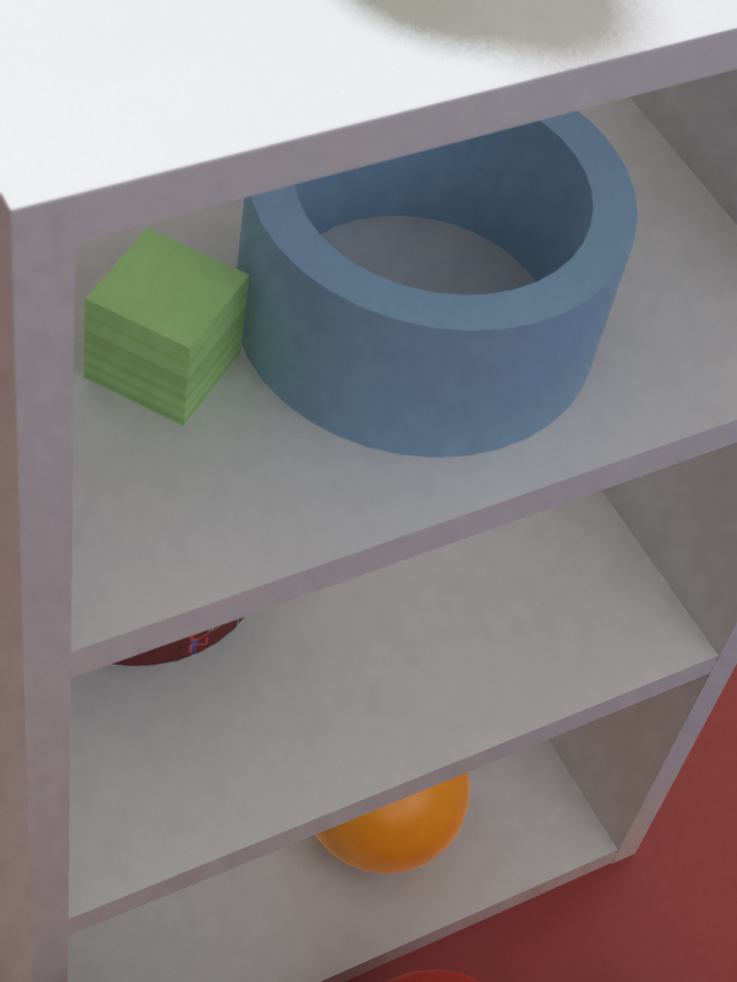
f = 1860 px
pixel column 118, row 506 to the block at column 164, row 325 straight line:
2 inches.
camera-to-block at column 164, row 325 distance:
18 inches.
estimated depth of pixel column 118, row 506:
18 inches.
pixel column 506, row 70 z distance from camera:
14 inches.
which nearer pixel column 34, row 364 or pixel column 282, row 200:
Pixel column 34, row 364.
pixel column 105, row 533 distance from viewpoint:
18 inches.
